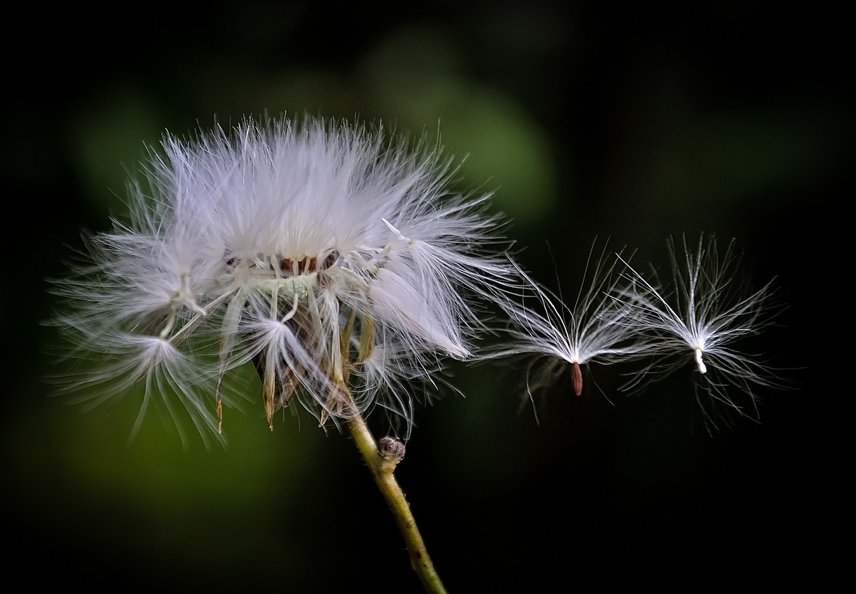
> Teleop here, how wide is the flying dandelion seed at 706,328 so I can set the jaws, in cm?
1.4 cm.
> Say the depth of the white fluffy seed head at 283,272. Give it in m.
0.071 m.
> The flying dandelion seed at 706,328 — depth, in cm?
7.9 cm.
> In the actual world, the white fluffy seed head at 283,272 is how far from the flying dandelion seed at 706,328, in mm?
31 mm.
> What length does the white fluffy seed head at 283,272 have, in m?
0.029 m.
